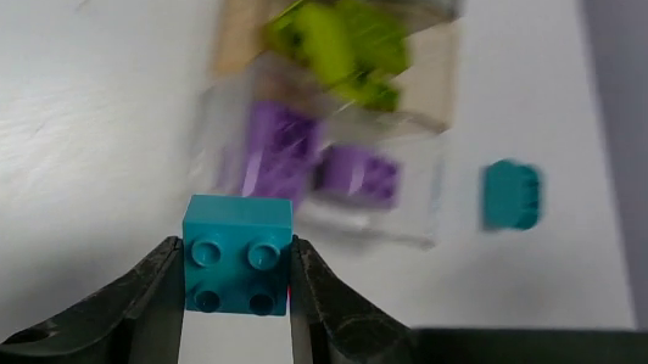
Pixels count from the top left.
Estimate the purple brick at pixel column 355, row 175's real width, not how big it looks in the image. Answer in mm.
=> 37
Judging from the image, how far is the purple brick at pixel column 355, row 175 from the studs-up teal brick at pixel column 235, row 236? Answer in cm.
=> 19.3
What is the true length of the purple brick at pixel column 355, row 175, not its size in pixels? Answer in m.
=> 0.058
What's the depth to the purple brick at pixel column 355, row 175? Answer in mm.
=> 315
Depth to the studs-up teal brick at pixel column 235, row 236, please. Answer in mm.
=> 138
